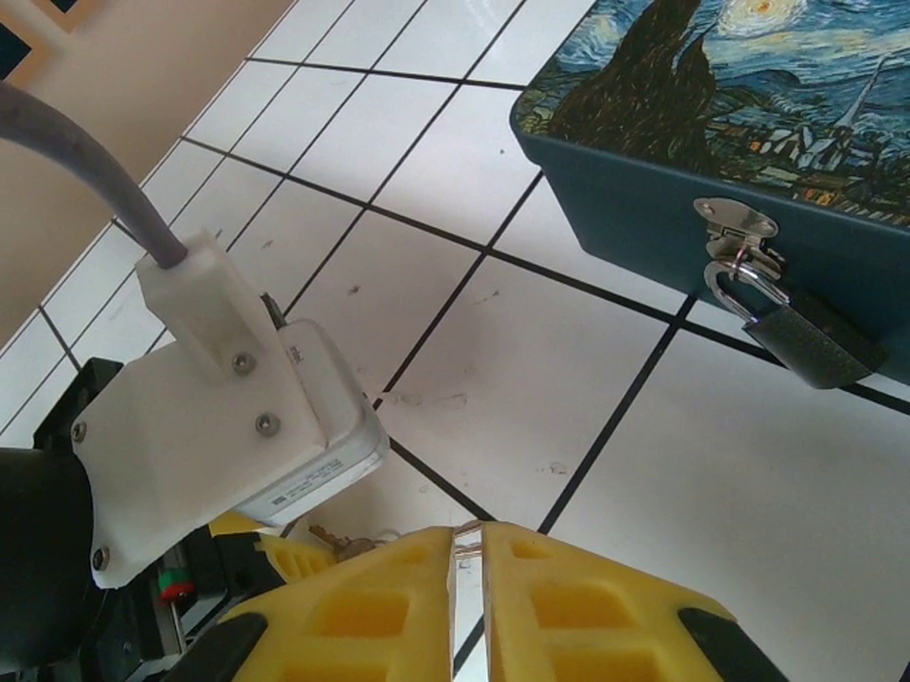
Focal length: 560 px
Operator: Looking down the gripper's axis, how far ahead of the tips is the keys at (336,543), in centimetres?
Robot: 11 centimetres
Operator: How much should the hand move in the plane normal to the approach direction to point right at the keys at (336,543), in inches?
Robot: left: 2 inches / down: 4 inches
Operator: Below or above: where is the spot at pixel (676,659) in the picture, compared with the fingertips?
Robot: below
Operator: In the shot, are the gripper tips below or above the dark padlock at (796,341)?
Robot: below
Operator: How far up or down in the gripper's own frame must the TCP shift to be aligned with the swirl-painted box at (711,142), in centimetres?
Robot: up: 5 centimetres
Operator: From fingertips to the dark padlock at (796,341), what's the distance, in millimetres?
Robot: 121 millimetres
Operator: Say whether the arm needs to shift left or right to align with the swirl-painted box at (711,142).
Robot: right
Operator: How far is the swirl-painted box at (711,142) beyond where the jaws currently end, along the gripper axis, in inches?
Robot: 3 inches
